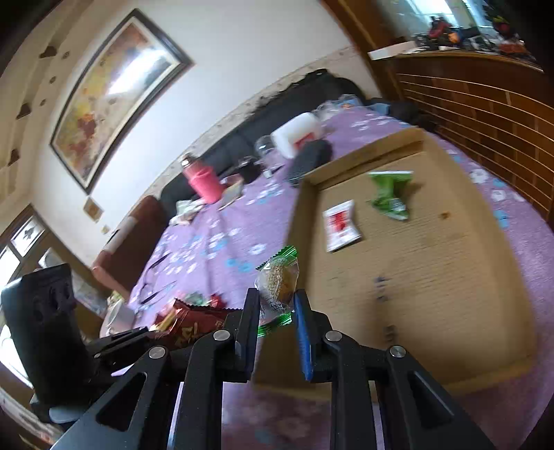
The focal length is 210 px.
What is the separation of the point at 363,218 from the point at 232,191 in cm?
45.1

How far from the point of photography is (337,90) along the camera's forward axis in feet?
3.798

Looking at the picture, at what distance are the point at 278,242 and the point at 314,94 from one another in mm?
1381

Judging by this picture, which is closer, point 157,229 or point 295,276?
point 295,276

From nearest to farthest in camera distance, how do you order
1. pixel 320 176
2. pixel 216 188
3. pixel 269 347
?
pixel 269 347 → pixel 320 176 → pixel 216 188

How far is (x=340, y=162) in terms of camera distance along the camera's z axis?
0.297m

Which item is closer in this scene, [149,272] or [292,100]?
[149,272]

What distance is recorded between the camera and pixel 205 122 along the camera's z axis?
1515 millimetres

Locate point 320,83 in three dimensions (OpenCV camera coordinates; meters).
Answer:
(0.330, -1.093, 1.170)

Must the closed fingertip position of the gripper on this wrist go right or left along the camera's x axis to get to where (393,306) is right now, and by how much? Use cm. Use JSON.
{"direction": "right", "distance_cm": 9.9}

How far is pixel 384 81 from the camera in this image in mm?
1031

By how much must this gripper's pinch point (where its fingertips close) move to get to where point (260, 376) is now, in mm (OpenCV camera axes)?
(-12, 78, 21)

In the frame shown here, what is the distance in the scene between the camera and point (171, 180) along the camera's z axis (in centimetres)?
180.7

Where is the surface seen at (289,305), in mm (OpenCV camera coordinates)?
(9, 37, 117)

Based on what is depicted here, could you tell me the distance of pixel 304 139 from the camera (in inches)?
18.31

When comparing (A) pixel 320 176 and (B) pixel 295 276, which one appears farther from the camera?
(A) pixel 320 176

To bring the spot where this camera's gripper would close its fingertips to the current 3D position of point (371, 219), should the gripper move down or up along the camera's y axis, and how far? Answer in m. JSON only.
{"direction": "up", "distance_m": 0.059}

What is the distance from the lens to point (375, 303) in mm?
165

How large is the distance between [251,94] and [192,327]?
5.713 ft

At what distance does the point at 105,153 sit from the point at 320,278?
2.394 meters

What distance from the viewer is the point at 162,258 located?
636 mm

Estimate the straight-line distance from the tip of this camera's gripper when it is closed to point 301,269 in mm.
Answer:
119

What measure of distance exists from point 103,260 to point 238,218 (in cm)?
134.9

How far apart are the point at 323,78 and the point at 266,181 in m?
1.232

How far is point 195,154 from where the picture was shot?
1675 millimetres

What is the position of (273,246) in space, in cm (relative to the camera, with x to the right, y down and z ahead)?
(0.0, 1.1, 31.9)

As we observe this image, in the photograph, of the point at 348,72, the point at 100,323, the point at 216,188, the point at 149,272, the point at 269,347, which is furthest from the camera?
the point at 100,323
